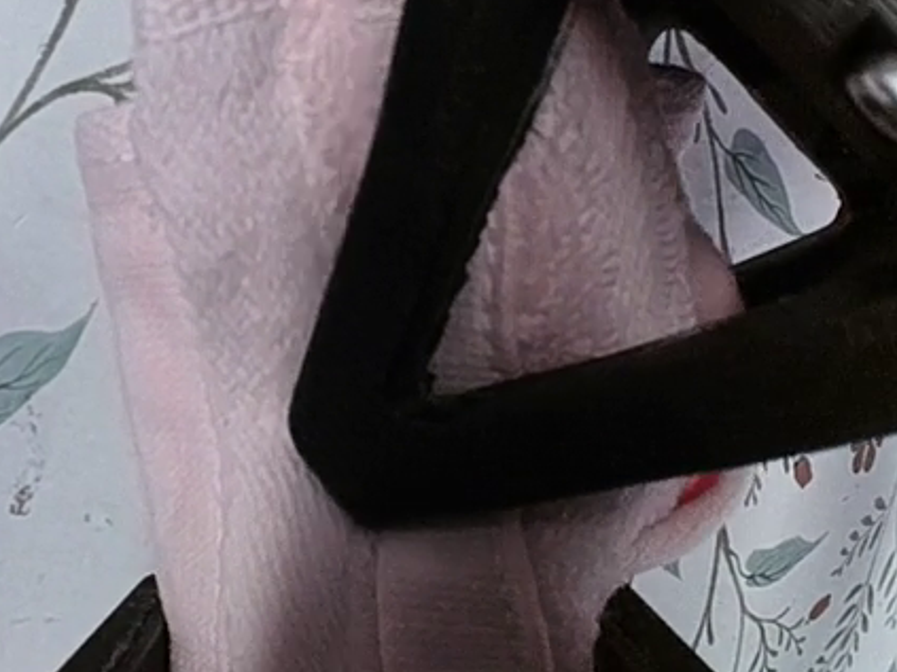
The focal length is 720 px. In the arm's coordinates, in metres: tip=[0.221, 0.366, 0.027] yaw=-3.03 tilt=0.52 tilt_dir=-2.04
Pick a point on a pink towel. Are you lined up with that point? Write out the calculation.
Pink towel: at (323, 634)
Where the gripper would land: (375, 605)
Gap right in the image ≈ -0.013 m
Gap up in the image ≈ 0.010 m (measured parallel to the ground, though from here the point appears below the landing spot)
Image right, in the arm's axes = (cos(yaw), sin(yaw)) = (cos(-3.03), sin(-3.03)) = (-0.994, -0.111)
Image up, in the arm's axes = (-sin(yaw), cos(yaw)) = (0.111, -0.994)
Move = gap right × image right + gap up × image up = -0.013 × (-0.994, -0.111) + 0.010 × (0.111, -0.994) = (0.014, -0.008) m
Goal = tip + move = (0.221, 0.366) + (0.014, -0.008) = (0.235, 0.358) m
Length of the move = √(0.014² + (-0.008)²) = 0.016 m
Lined up (within 0.02 m)? 0.016 < 0.02, so yes
